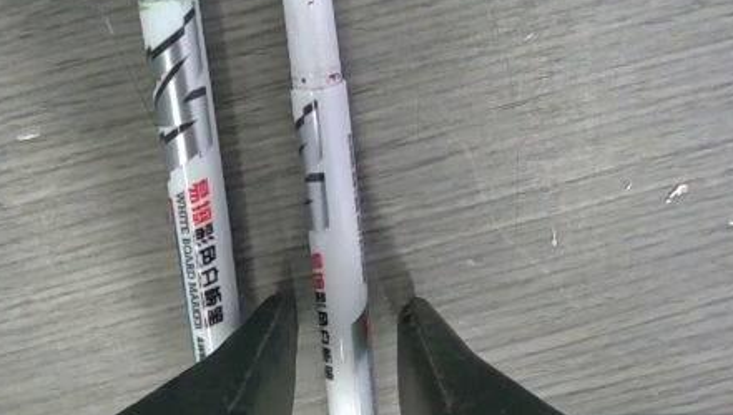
please estimate depth for the spot at (24, 291)
A: 14.5 centimetres B: 28.8 centimetres C: 20.4 centimetres D: 10.3 centimetres
A
The spot at (569, 160) — depth?
A: 8.2 centimetres B: 24.5 centimetres C: 14.1 centimetres
C
6.8 centimetres: is the spot at (399, 17) farther than that from the camera?
A: Yes B: No
A
which one is more distant the spot at (594, 366) or the spot at (190, 83)
A: the spot at (594, 366) B: the spot at (190, 83)
A
From this vantage point, how far off is the spot at (358, 218)?
A: 7.3 centimetres B: 13.7 centimetres
B
For this image, determine the depth of the spot at (595, 67).
A: 22.2 centimetres B: 13.4 centimetres
B
